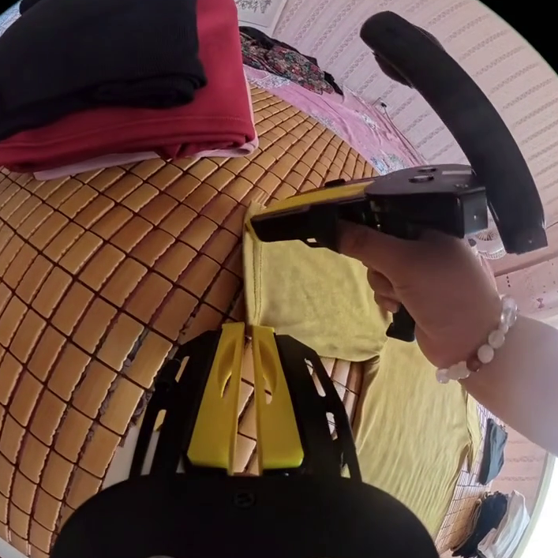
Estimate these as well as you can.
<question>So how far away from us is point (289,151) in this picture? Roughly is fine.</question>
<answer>34 cm.</answer>
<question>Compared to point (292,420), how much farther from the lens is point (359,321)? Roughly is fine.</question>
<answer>19 cm.</answer>
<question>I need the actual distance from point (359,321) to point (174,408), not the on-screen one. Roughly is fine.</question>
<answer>23 cm.</answer>
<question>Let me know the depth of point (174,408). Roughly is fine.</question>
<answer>6 cm.</answer>
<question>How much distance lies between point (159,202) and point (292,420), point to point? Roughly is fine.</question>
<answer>22 cm.</answer>
